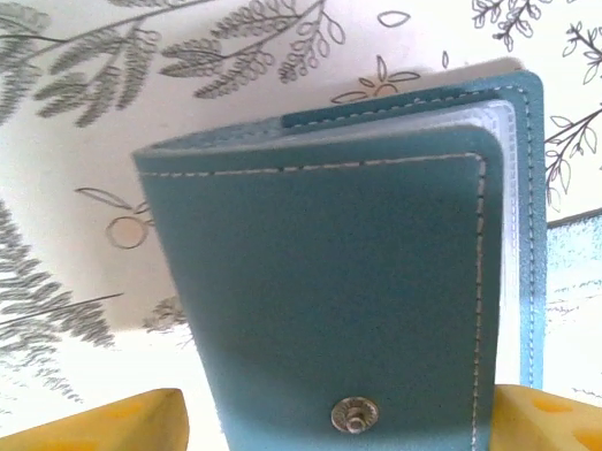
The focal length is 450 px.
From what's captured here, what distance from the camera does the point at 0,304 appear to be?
4.31 inches

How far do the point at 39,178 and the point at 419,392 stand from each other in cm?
9.2

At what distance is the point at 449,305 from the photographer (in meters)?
0.076

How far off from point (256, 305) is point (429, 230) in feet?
0.108

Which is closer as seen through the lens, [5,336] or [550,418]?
[550,418]

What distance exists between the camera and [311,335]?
0.264 ft

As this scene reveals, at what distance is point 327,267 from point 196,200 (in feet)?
0.079

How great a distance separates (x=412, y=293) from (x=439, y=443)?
0.117 ft

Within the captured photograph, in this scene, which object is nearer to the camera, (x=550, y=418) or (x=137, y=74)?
(x=550, y=418)

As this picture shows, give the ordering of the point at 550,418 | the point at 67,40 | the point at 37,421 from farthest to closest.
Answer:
the point at 37,421, the point at 67,40, the point at 550,418

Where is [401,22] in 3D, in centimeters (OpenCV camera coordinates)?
(2.1, -4.3, 9.5)

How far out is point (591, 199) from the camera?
11.1 centimetres

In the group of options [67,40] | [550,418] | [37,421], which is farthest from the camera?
[37,421]

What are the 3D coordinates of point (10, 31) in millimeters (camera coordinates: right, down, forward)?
(-57, -38, 92)

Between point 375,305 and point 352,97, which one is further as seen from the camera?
point 352,97

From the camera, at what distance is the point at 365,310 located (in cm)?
7.8

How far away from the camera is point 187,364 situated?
11.8 centimetres

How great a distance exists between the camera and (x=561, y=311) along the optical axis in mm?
121

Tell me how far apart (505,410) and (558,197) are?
0.059m

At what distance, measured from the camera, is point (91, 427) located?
7.4cm

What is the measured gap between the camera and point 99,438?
0.231ft

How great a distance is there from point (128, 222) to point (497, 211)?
3.12 inches

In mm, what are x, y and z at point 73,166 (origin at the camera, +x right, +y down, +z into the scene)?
(-49, -13, 100)
